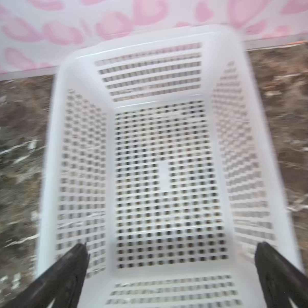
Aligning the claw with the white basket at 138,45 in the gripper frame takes 44 mm left and 108 mm up.
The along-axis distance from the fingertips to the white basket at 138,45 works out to 231 mm.
